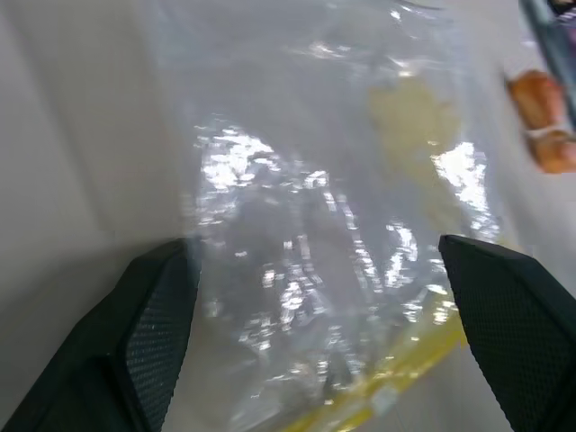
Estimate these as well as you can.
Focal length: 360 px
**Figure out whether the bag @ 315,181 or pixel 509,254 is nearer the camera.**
Pixel 509,254.

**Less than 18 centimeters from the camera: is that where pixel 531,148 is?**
No.

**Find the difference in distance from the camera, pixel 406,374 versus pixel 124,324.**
Roughly 7.6 centimeters.

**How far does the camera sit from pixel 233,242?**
Roughly 9.8 centimeters.

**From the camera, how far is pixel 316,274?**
Roughly 11.6 centimeters.

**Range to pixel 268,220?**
Roughly 10.7 centimeters.

